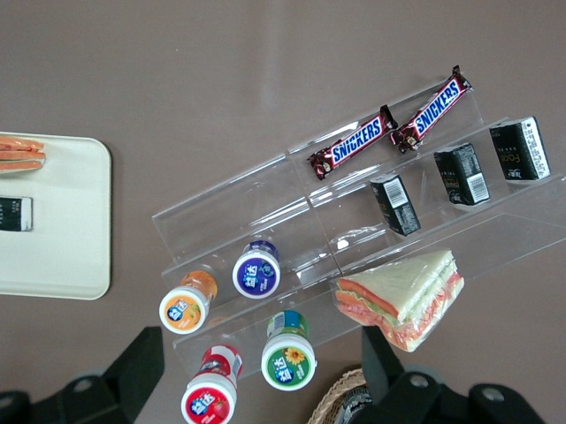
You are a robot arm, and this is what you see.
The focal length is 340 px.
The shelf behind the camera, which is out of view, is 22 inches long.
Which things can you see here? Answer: I can see wrapped bars, dark boxes, bottles with coloured lids, sandwiches, a clear display, a pale tray, part of a woven basket and black gripper fingers.
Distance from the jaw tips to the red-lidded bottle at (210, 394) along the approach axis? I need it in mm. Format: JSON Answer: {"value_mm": 172}
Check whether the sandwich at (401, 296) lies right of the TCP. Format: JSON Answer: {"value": true}
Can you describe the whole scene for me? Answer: A clear stepped display sits on a plain brownish-grey surface, with wrapped bars at the back, dark boxes along the middle and a sandwich near the front right. Four bottles with different coloured lids are grouped on its left side, and a pale tray with another sandwich and a dark box is partly in view at the left edge. Black gripper fingers reach in from the bottom, with part of a woven basket between them.
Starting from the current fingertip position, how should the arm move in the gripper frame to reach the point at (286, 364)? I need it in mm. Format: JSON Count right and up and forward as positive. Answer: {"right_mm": 9, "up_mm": -124, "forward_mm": 175}
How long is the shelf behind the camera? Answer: The shelf behind the camera is 22 inches long.
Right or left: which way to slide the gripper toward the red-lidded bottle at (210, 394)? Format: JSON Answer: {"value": "left"}
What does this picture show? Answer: It shows a clear plastic tiered display holding wrapped bars, small dark boxes and round-lidded bottles, with a sandwich resting at its front and a pale tray off to the left.
